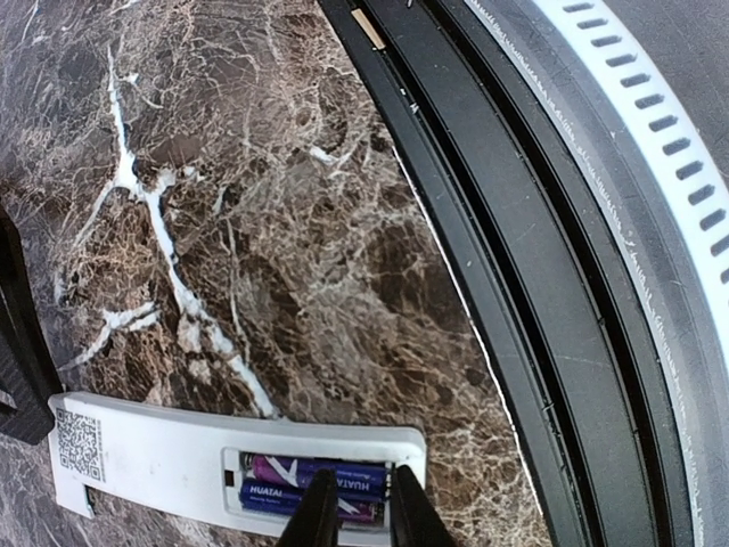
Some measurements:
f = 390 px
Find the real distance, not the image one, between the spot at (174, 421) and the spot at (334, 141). 0.112 m
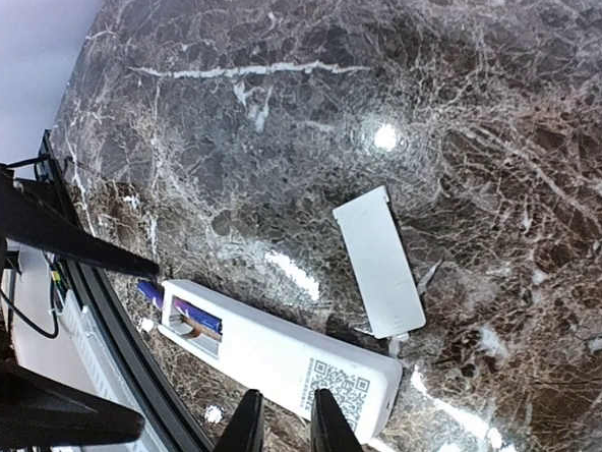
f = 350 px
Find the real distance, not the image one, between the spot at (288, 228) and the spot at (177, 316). 0.088 m
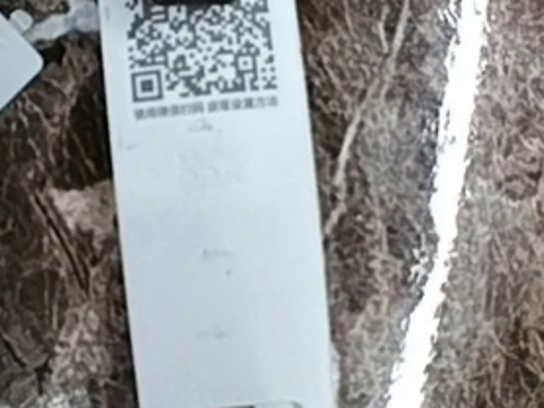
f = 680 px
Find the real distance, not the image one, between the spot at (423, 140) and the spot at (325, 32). 0.030 m
